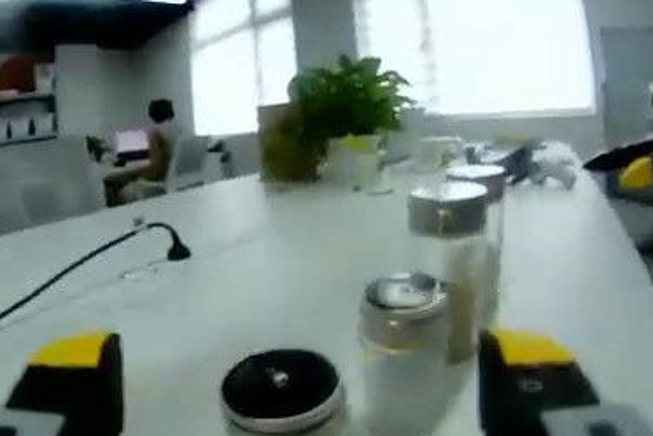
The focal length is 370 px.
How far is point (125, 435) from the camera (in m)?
0.167
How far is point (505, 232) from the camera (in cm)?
47.1
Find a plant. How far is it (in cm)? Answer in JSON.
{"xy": [349, 100], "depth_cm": 101.0}
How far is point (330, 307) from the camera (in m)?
0.339
